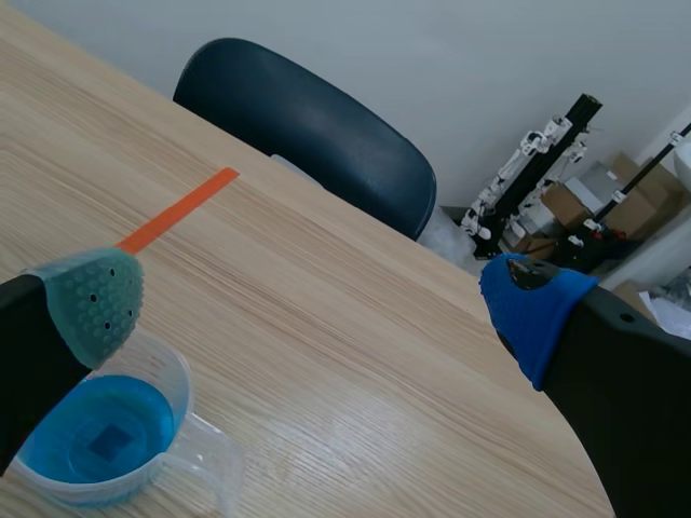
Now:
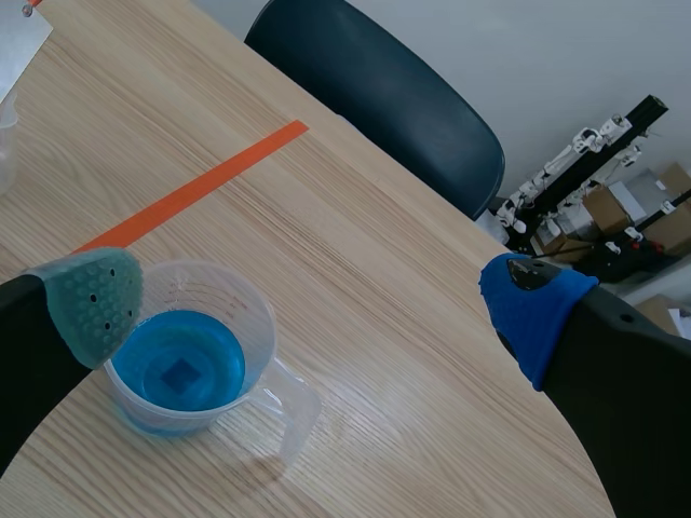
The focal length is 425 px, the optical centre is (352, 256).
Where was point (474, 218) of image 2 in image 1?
[415, 236]
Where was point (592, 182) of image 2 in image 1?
[546, 181]
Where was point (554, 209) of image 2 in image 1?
[516, 212]
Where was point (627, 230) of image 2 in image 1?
[586, 222]
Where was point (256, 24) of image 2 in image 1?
[182, 81]
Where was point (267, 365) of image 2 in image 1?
[184, 419]
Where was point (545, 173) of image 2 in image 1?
[500, 178]
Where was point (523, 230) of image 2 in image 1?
[488, 236]
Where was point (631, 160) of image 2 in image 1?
[578, 155]
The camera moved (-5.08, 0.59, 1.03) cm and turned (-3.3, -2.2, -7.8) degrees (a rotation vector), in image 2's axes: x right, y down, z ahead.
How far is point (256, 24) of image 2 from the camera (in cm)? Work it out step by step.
Same point in image 1: (182, 81)
Lens distortion: small
Corrected for the turn = (182, 81) rotated by (3.3, 2.2, 7.8) degrees = (223, 33)
Parallax in x = 223 - 256 = -33 px
Pixels from centre = 223 - 352 = -129 px
Depth = (focal length · move right - pixels from centre · move ahead) / parallax = (425 · (-5.08) - (-129) · 1.03) / (-33) = (-2159 - (-132.87)) / (-33) = -2026.13 / (-33) = 61.4 cm
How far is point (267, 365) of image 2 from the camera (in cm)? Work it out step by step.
Same point in image 1: (184, 419)
Lens distortion: small
Corrected for the turn = (184, 419) rotated by (3.3, 2.2, 7.8) degrees = (187, 367)
Parallax in x = 187 - 267 = -80 px
Pixels from centre = 187 - 352 = -165 px
Depth = (focal length · move right - pixels from centre · move ahead) / parallax = (425 · (-5.08) - (-165) · 1.03) / (-80) = (-2159 - (-169.95)) / (-80) = -1989.05 / (-80) = 24.9 cm
